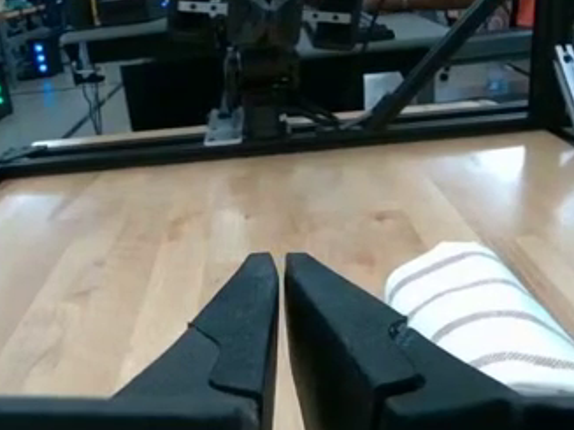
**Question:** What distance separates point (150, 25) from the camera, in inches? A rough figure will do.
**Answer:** It's roughly 40 in from the lens.

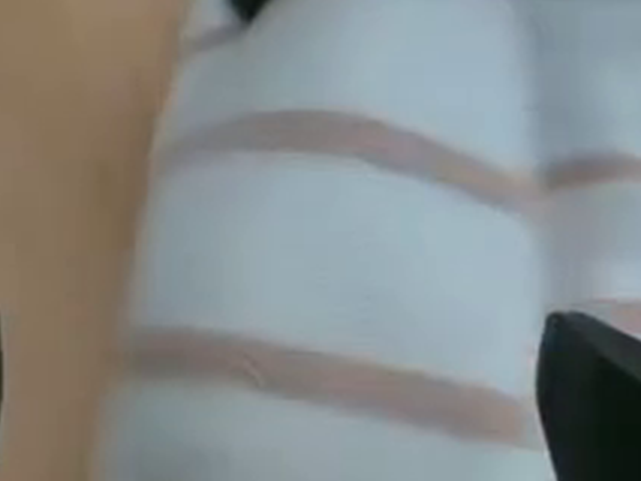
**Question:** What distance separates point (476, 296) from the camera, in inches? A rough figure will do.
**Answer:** It's roughly 6 in from the lens.

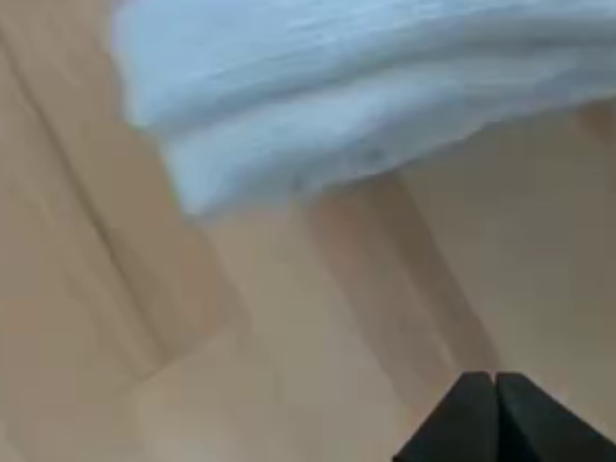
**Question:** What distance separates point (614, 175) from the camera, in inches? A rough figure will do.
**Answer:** It's roughly 4 in from the lens.

